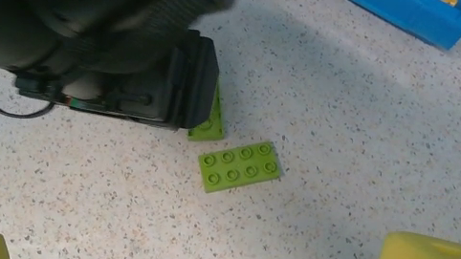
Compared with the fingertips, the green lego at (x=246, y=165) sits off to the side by 4.8 centimeters to the right.
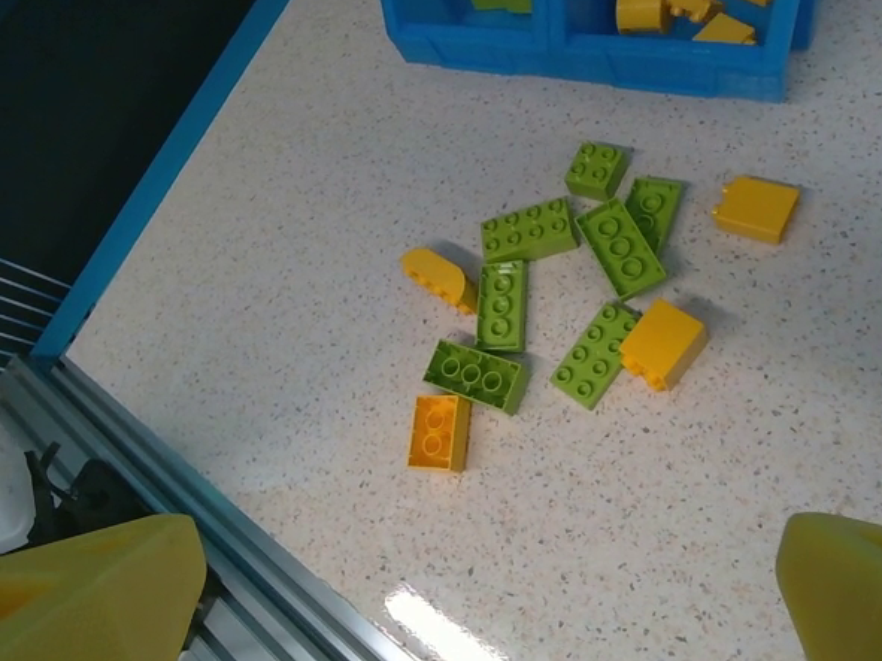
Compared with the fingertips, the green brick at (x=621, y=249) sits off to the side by 8.6 centimeters to the right.
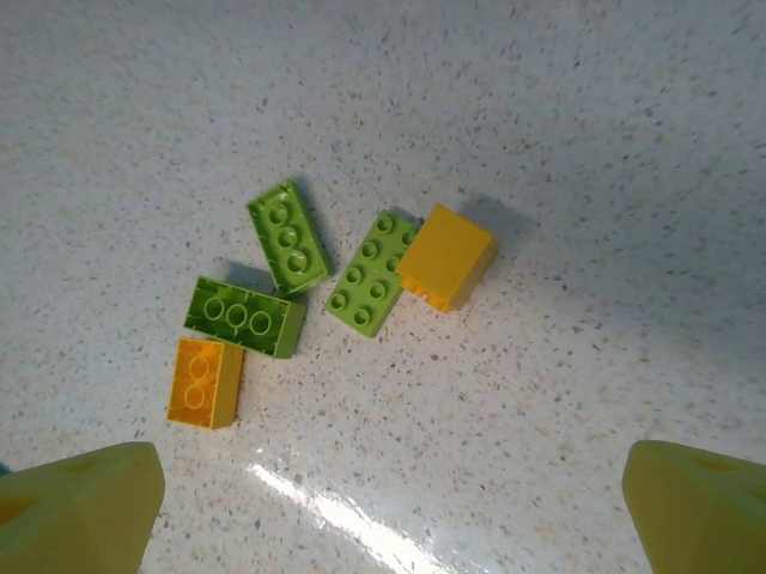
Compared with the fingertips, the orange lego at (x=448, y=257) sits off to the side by 2.7 centimeters to the right.
